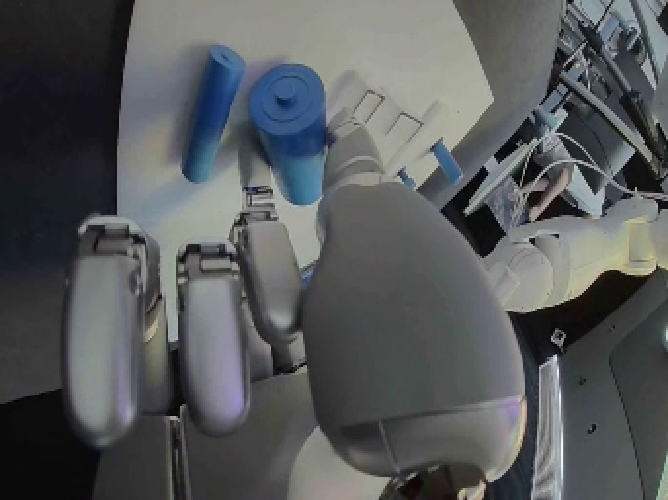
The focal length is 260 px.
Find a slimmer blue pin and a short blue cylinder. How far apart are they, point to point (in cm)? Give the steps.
Slimmer blue pin: at (211, 110), depth ≈ 9.0 cm
Short blue cylinder: at (293, 124), depth ≈ 10.4 cm
Gap across the image ≈ 3.0 cm
Depth gap = 10.4 - 9.0 = 1.4 cm
Straight-line distance = √(gap across the image² + depth gap²) = √(3.0² + 1.4²) = 3.3 cm
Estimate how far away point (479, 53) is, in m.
0.191
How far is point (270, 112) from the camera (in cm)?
10.5
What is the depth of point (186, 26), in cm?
7.5
